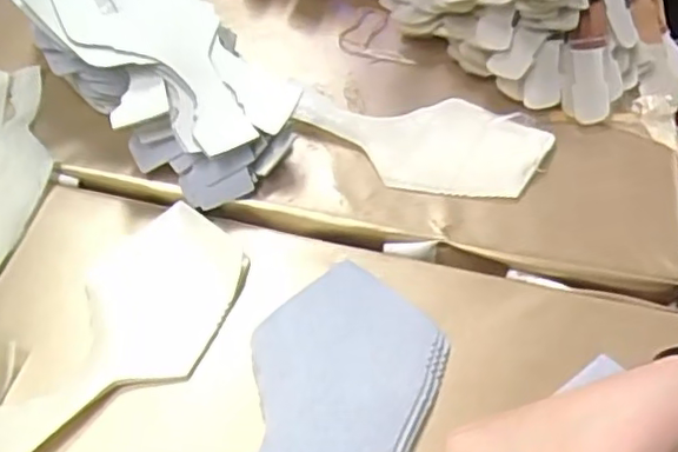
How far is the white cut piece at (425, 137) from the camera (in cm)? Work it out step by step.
Endpoints: (293, 119), (554, 142)
Actual span ~ 17.3 cm
Span in the image = sqrt((554 - 293)**2 + (142 - 119)**2) = 262 px
Focal length ~ 730 px
Distance from the camera = focal length * actual span / span in the image = 730 * 17.3 / 262 = 48.2 cm
